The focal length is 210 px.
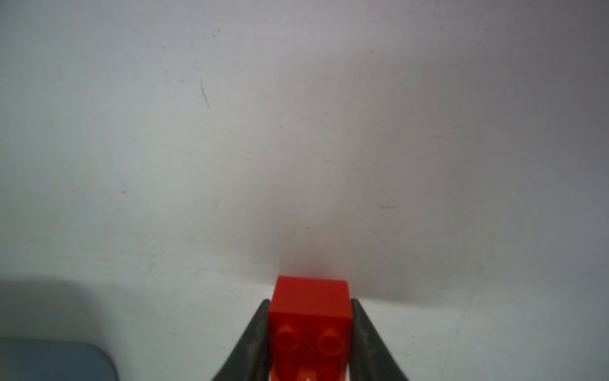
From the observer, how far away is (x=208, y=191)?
10.3cm

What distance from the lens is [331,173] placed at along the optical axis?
0.315ft

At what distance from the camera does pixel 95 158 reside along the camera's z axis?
10.6cm

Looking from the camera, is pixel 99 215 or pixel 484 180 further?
pixel 99 215

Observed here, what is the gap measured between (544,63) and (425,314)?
109 mm

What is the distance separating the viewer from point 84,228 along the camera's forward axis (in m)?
0.114

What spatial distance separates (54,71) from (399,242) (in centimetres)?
18.0

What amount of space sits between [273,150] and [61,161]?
112 mm

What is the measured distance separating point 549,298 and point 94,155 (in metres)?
0.223

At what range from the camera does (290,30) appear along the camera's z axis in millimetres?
89

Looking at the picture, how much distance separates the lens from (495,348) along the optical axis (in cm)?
10.1

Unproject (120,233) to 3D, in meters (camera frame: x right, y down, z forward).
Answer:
(-0.098, 0.022, 0.112)

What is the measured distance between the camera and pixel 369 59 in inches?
3.44

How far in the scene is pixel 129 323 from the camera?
4.76 inches

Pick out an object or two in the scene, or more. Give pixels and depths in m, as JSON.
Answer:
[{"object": "red square lego brick", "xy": [309, 316], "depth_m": 0.075}]

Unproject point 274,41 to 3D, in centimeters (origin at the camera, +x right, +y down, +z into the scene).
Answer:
(-1.4, -5.8, 9.0)
